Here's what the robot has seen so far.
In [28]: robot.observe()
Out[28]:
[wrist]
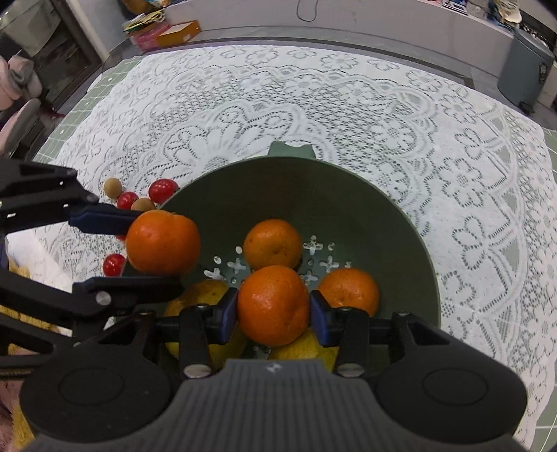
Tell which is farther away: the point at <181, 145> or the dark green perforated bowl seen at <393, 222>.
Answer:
Of the two, the point at <181, 145> and the dark green perforated bowl seen at <393, 222>, the farther is the point at <181, 145>.
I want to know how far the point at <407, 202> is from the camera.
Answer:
From the lens, the point at <407, 202> is about 0.226 m away.
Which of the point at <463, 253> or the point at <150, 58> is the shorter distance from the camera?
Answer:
From the camera's viewpoint, the closer of the point at <463, 253> and the point at <150, 58> is the point at <463, 253>.
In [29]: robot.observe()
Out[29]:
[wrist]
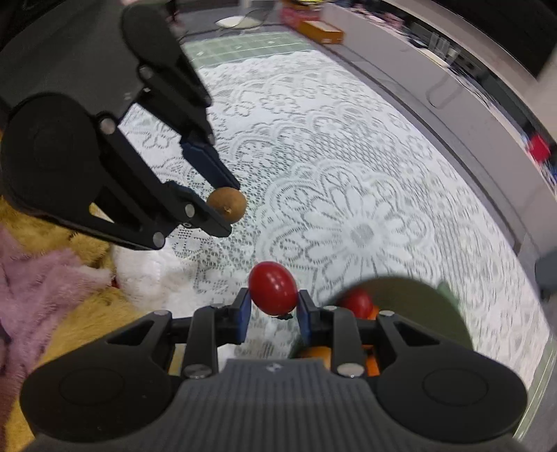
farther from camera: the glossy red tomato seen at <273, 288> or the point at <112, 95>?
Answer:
Out of the glossy red tomato seen at <273, 288> and the point at <112, 95>, the one further from the camera is the glossy red tomato seen at <273, 288>.
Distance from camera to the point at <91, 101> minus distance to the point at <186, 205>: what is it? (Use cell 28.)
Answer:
With the point at <186, 205> set to zero depth, the point at <91, 101> sits at 0.304 m.
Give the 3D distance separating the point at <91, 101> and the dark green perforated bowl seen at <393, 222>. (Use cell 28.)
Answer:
Measured in 3D, the distance from the point at <91, 101> to the dark green perforated bowl seen at <393, 222> is 0.727 m.
